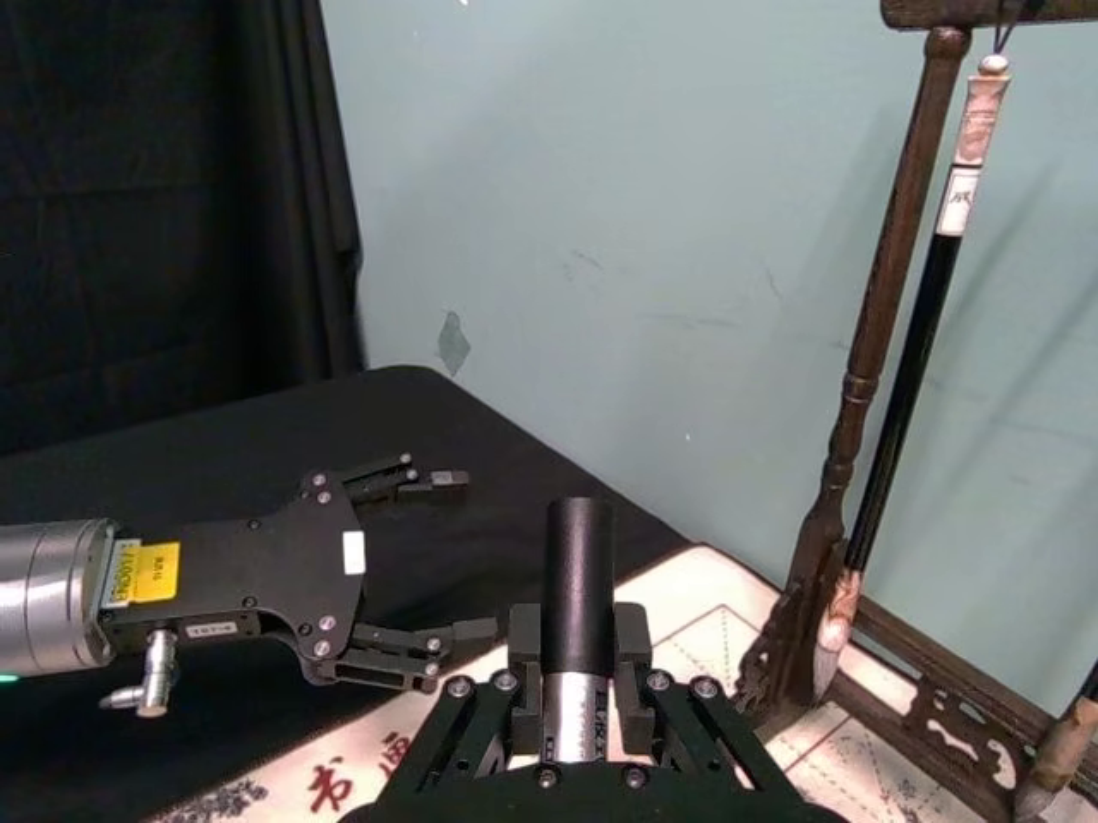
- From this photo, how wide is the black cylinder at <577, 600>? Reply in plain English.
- The breadth of the black cylinder at <577, 600> is about 1.7 cm.
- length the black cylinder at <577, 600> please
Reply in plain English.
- Judging from the image, the black cylinder at <577, 600> is about 4.1 cm long.
